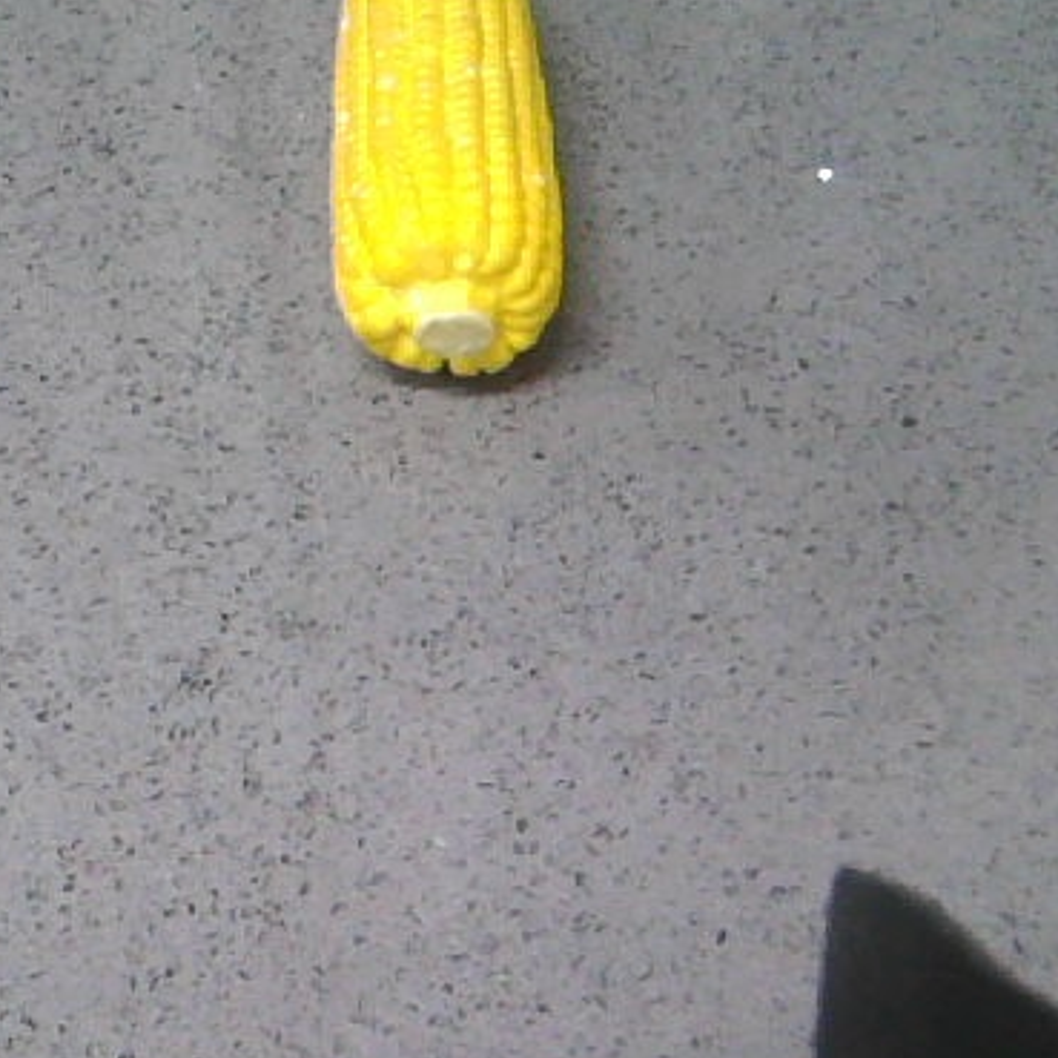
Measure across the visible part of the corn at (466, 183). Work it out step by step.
Real size ~ 4.9 cm
Edges: (334, 183), (557, 183)
Size in the image = 557 - 334 = 223 px
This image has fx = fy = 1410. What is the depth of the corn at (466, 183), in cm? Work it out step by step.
Distance = focal length * real size / size in the image = 1410 * 4.9 / 223 = 31.0 cm
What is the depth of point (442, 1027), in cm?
25.0
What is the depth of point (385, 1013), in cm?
25.1
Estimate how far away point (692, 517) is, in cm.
30.5
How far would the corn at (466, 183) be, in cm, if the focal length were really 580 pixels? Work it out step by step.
Distance = focal length * real size / size in the image = 580 * 4.9 / 223 = 12.7 cm
